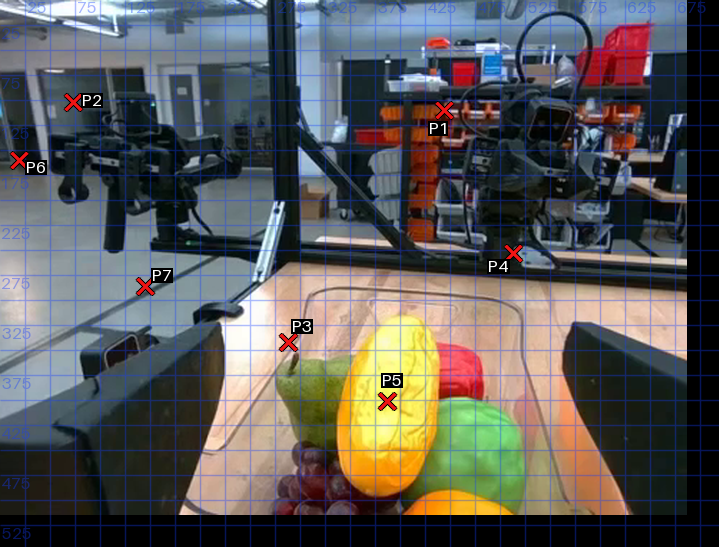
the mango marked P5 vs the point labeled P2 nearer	The mango marked P5
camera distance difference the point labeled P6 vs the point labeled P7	8.3 ft
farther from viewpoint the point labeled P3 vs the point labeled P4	The point labeled P4
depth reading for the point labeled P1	8.3 ft
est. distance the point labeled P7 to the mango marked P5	10.3 ft
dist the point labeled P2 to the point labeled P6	3.4 ft
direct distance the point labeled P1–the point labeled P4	6.5 ft
